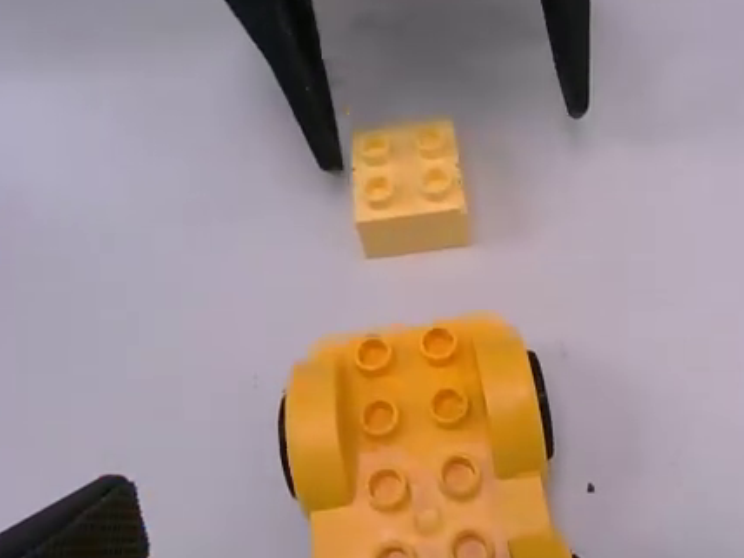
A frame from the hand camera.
Quick one: depth of the yellow block at pixel (409, 185)? Answer in a sentence.
Looking through the camera, the yellow block at pixel (409, 185) is about 8 inches away.
What is the remaining forward travel for the fingers to reach the wheel at pixel (548, 423)? Answer in a sentence.
Moving straight along its axis, the tool tip reaches the level of the wheel at pixel (548, 423) after 2 inches.
Would you say the yellow block at pixel (409, 185) is left or right of the gripper? Answer in a sentence.
Relative to the gripper, the yellow block at pixel (409, 185) is on the left.
I'm aiming for the wheel at pixel (548, 423): left or right from here? Answer in a sentence.
With respect to the fingers, the wheel at pixel (548, 423) is located on the right.
